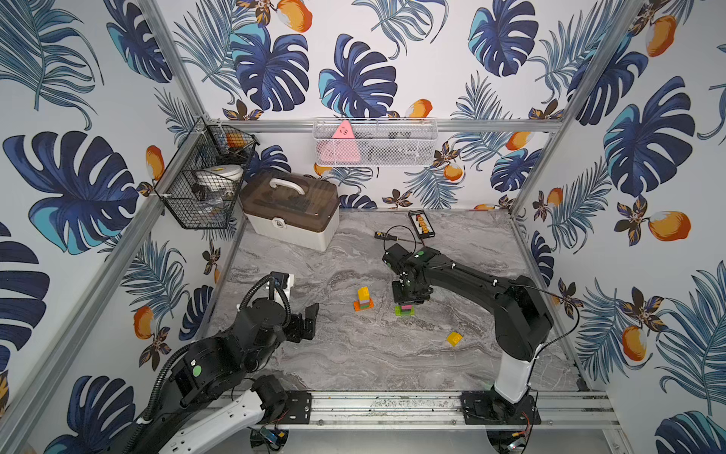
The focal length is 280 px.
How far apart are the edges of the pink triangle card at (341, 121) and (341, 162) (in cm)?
12.6
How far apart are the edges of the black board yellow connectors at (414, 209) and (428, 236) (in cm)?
14.2
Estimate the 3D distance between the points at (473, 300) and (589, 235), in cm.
55.6
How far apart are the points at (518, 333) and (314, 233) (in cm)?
69.7
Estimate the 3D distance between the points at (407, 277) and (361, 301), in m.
0.263
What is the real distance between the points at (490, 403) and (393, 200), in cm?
80.1
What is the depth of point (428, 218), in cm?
120.0
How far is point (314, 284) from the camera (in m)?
1.004
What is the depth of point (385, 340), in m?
0.883
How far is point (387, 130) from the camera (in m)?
0.944
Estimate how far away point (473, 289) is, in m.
0.545
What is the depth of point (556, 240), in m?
0.999
